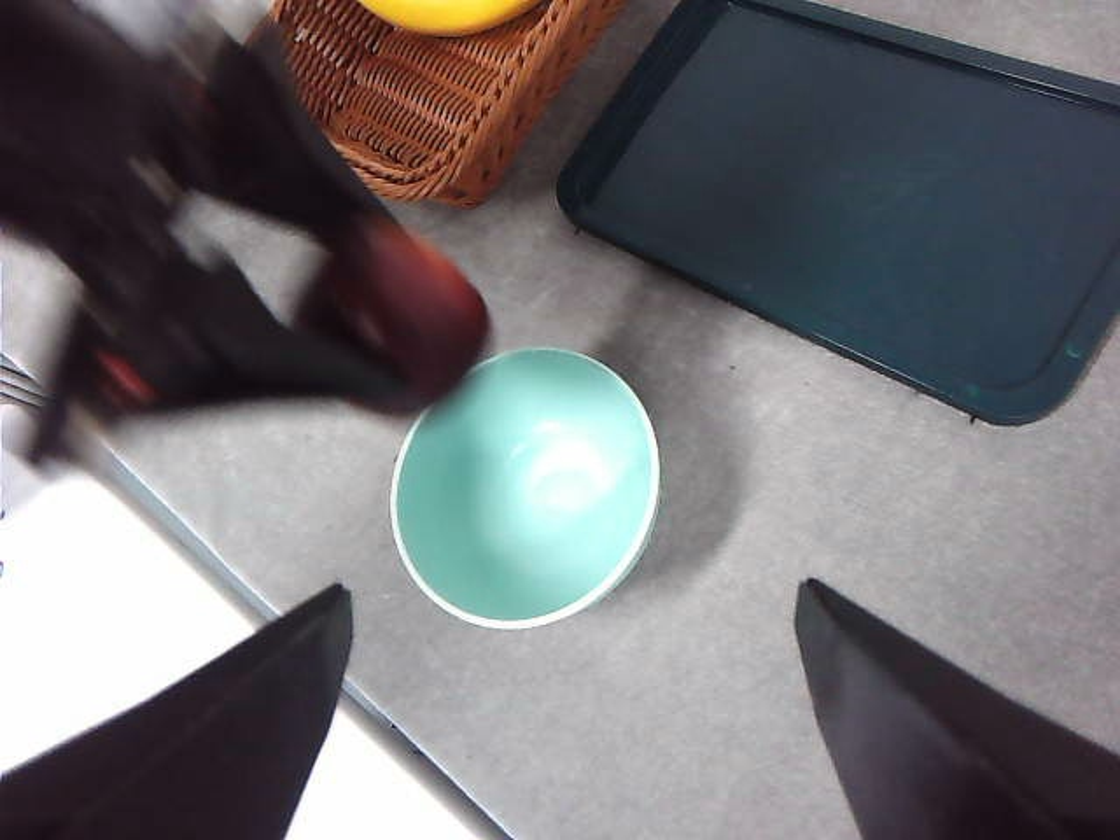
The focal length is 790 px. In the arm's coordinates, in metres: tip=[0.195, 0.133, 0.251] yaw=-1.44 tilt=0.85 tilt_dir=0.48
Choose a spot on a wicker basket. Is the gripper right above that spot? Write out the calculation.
Wicker basket: at (429, 118)
Going straight down, the gripper lands at: (773, 707)
Offset right in the picture ≈ -0.167 m
Offset up in the picture ≈ 0.333 m
Picture right, in the arm's axes = (cos(yaw), sin(yaw)) = (cos(-1.44), sin(-1.44)) = (0.130, -0.991)
Picture up, in the arm's axes = (-sin(yaw), cos(yaw)) = (0.991, 0.130)
Move = offset right × picture right + offset up × picture up = -0.167 × (0.130, -0.991) + 0.333 × (0.991, 0.130) = (0.308, 0.209) m
Goal = tip + move = (0.195, 0.133) + (0.308, 0.209) = (0.503, 0.342) m
Length of the move = √(0.308² + 0.209²) = 0.372 m
Lined up (within 0.02 m)? 0.372 ≥ 0.02, so no
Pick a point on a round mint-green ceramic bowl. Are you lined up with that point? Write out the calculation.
Round mint-green ceramic bowl: at (527, 480)
Going straight down, the gripper lands at: (773, 707)
Offset right in the picture ≈ -0.107 m
Offset up in the picture ≈ 0.105 m
Picture right, in the arm's axes = (cos(yaw), sin(yaw)) = (cos(-1.44), sin(-1.44)) = (0.130, -0.991)
Picture up, in the arm's axes = (-sin(yaw), cos(yaw)) = (0.991, 0.130)
Move = offset right × picture right + offset up × picture up = -0.107 × (0.130, -0.991) + 0.105 × (0.991, 0.130) = (0.090, 0.120) m
Goal = tip + move = (0.195, 0.133) + (0.090, 0.120) = (0.285, 0.253) m
Length of the move = √(0.090² + 0.120²) = 0.150 m
Lined up (within 0.02 m)? 0.150 ≥ 0.02, so no
